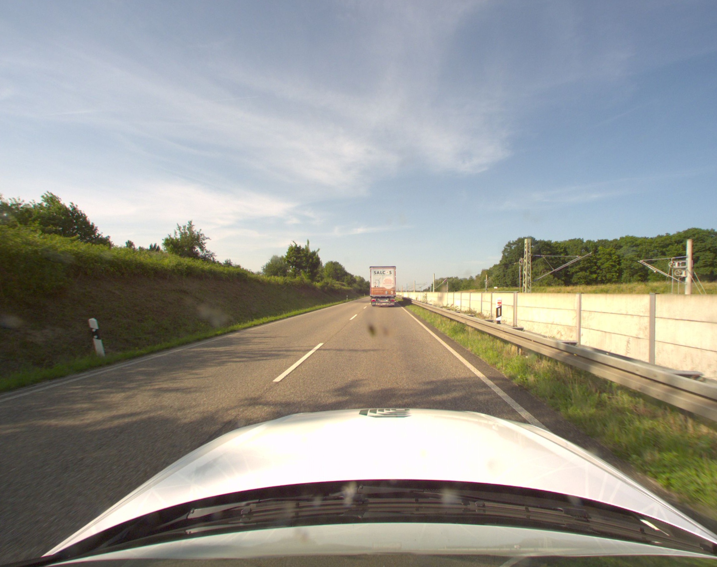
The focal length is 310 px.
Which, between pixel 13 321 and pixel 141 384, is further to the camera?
pixel 13 321

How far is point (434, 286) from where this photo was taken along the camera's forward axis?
7257 centimetres

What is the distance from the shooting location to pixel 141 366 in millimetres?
6806

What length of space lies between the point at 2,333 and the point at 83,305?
311 cm

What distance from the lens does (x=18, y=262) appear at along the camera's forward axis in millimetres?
9989

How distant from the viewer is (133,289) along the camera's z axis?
1450 cm

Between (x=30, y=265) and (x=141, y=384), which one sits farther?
(x=30, y=265)

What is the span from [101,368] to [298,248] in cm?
3850

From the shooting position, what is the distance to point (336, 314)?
20.8 m

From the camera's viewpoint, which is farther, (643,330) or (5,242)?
(643,330)

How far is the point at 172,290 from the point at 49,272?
602 cm

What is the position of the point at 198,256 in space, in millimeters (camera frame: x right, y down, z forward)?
(-20080, -3314, 40750)

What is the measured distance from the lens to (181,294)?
17.2 m

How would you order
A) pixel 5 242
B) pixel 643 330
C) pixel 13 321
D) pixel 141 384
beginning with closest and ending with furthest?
pixel 141 384 < pixel 13 321 < pixel 5 242 < pixel 643 330

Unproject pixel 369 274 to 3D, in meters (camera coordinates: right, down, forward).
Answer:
(1.17, -0.88, 29.76)

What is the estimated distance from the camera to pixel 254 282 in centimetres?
2937

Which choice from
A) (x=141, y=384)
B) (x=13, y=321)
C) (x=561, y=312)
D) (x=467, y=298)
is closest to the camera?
(x=141, y=384)

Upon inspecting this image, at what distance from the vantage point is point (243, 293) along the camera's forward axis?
78.7ft

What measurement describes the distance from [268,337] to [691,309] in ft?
51.8

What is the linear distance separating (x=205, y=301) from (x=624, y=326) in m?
22.0

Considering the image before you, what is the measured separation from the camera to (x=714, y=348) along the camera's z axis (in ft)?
32.8

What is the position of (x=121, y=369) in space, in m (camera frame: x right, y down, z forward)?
(-4.76, 1.73, 6.56)

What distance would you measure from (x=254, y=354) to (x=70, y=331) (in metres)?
6.15
